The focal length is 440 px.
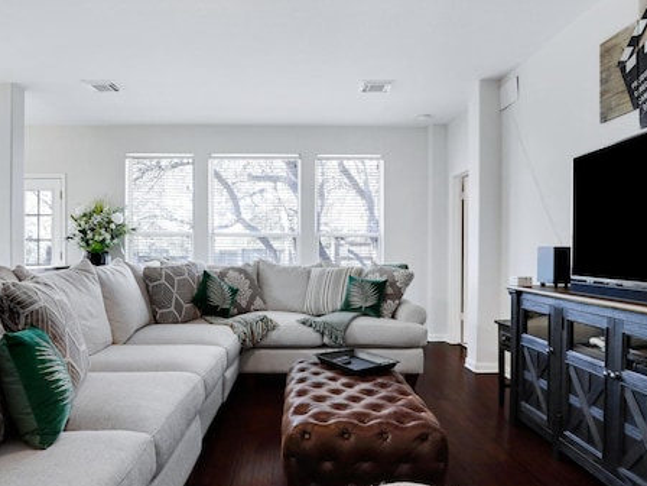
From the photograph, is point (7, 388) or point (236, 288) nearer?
point (7, 388)

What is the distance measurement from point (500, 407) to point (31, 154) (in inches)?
229

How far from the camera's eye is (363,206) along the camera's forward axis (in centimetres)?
561

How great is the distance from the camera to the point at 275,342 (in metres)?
3.46

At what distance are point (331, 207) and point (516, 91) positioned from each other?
2.42m

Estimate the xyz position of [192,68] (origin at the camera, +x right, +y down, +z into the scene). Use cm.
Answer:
(-112, -147, 372)

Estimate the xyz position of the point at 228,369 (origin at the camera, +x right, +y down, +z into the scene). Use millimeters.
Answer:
(-652, 865, 2934)

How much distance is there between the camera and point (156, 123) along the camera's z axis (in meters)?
5.33

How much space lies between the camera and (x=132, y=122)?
5.26 metres

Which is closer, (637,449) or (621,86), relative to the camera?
(637,449)

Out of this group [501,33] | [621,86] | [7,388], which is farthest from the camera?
[501,33]

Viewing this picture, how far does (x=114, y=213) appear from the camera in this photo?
5224 millimetres

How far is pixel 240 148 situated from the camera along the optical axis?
5430 millimetres

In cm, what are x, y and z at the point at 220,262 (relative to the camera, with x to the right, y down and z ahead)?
(-131, 25, 546)

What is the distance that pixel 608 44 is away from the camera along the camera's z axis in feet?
9.34

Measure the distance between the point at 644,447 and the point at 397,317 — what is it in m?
2.12

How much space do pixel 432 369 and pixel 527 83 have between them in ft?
8.36

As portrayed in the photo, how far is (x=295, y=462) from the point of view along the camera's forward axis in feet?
5.53

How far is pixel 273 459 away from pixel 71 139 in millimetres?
4889

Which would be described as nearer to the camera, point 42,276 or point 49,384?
point 49,384

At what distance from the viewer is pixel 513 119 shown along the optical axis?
12.9 feet

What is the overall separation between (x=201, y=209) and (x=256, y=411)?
10.2 ft

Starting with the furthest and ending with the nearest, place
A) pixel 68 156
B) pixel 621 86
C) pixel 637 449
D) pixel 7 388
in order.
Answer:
pixel 68 156 > pixel 621 86 > pixel 637 449 > pixel 7 388
